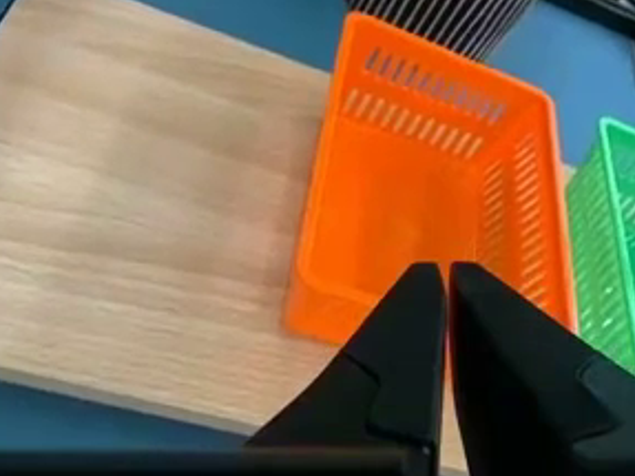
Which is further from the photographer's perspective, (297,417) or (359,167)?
(359,167)

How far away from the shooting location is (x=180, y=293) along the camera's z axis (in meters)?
0.294

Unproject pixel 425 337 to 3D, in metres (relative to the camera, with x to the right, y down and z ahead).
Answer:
(0.012, 0.011, 0.079)

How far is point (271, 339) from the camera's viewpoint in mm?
297

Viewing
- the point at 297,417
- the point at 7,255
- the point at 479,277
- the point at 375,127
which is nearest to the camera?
the point at 297,417

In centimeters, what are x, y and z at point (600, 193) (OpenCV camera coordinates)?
(14.2, -2.2, 34.6)

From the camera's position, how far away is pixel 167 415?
0.279m

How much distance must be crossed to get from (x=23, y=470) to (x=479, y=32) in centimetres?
49.3

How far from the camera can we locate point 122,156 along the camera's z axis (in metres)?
0.320

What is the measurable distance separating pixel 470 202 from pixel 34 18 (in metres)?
0.234

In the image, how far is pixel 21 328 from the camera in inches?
10.44

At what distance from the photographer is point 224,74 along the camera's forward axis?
36.9 centimetres

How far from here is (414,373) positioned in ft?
0.235

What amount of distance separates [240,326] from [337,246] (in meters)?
0.066

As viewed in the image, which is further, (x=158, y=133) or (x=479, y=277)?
(x=158, y=133)

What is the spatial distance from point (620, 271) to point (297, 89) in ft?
0.614

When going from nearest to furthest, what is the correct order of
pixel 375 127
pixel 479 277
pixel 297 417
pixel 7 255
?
pixel 297 417 < pixel 479 277 < pixel 7 255 < pixel 375 127

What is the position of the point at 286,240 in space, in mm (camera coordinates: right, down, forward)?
(-13, 0, 326)

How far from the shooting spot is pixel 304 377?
292 millimetres

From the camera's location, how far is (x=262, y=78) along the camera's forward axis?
37.7 cm

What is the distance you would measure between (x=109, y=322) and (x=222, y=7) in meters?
0.264

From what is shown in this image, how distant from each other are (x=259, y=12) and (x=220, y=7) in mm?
27

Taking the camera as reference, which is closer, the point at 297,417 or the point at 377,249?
the point at 297,417
